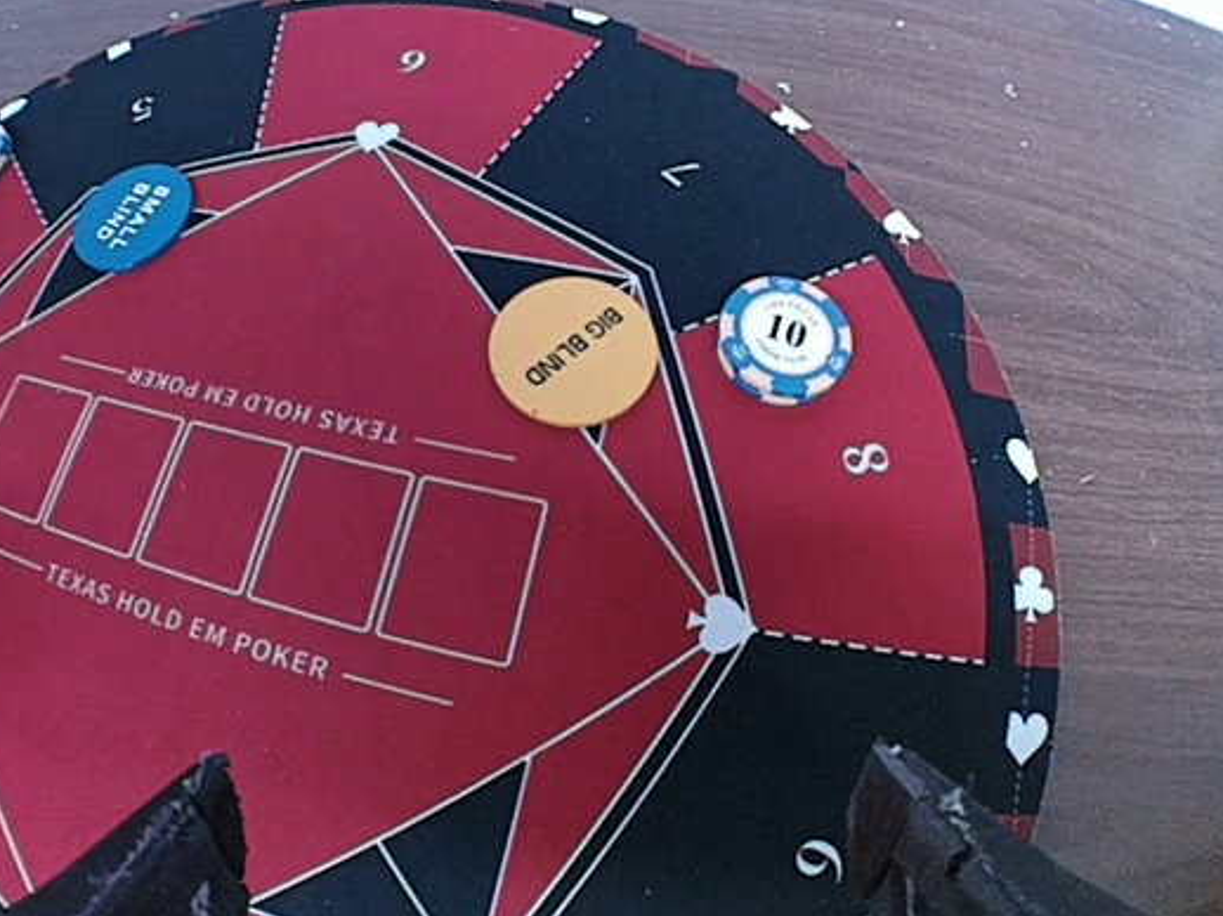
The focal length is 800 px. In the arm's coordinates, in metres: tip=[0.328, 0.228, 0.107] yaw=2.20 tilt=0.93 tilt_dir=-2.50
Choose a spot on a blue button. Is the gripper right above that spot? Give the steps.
Blue button: pixel (133, 218)
Where the gripper would land: (564, 807)
Error right in the image ~ -0.149 m
Error up in the image ~ 0.184 m
Image right, in the arm's axes = (cos(yaw), sin(yaw)) = (cos(2.20), sin(2.20)) = (-0.589, 0.808)
Image up, in the arm's axes = (-sin(yaw), cos(yaw)) = (-0.808, -0.589)
Move = error right * image right + error up * image up = -0.149 * (-0.589, 0.808) + 0.184 * (-0.808, -0.589) = (-0.061, -0.229) m
Goal = tip + move = (0.328, 0.228) + (-0.061, -0.229) = (0.267, -0.001) m
Distance to move = sqrt((-0.061)**2 + (-0.229)**2) = 0.237 m
Lined up (within 0.02 m)? 0.237 >= 0.02, so no
